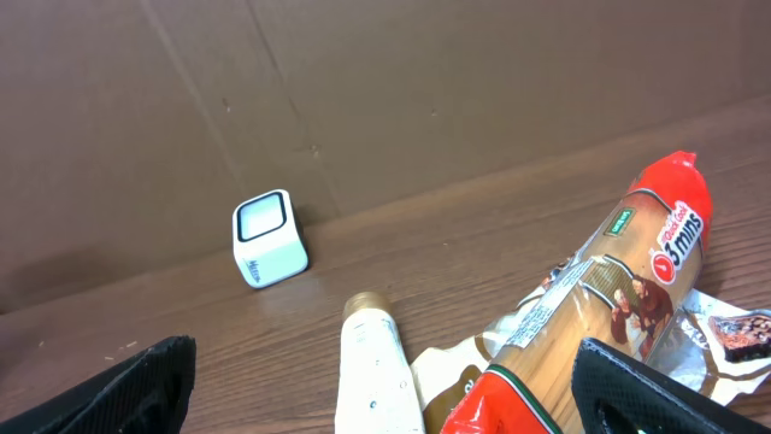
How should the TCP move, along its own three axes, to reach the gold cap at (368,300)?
Left 1.4 cm, down 14.5 cm and forward 21.8 cm.
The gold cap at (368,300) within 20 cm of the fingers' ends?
Nope.
